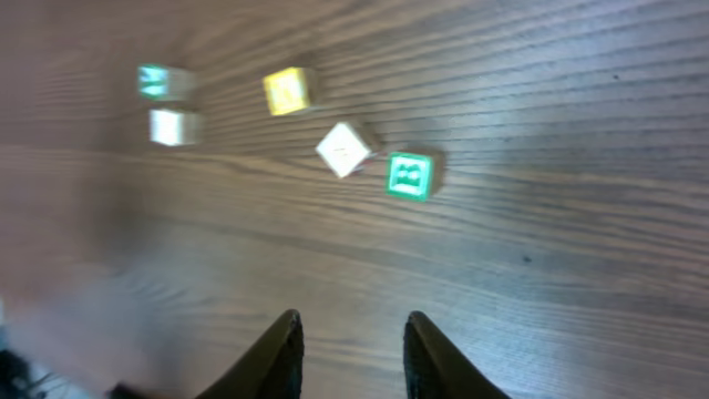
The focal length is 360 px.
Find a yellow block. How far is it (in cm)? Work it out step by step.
Pixel: (284, 83)
Opposite edges: (283, 71), (293, 112)
Size in pixels = √((293 − 283)² + (112 − 71)²) = 42 px
Real size ≈ 3.1 cm
Distance from the camera = focal length × real size / size in pixels = 360 × 3.1 / 42 = 26.6 cm
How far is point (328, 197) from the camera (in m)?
0.31
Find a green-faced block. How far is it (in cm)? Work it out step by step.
Pixel: (410, 175)
Opposite edges: (388, 173), (432, 179)
Size in pixels = √((432 − 388)² + (179 − 173)²) = 44 px
Real size ≈ 3.0 cm
Distance from the camera = focal length × real size / size in pixels = 360 × 3.0 / 44 = 24.5 cm
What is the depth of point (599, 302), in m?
0.23
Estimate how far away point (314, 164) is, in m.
0.31
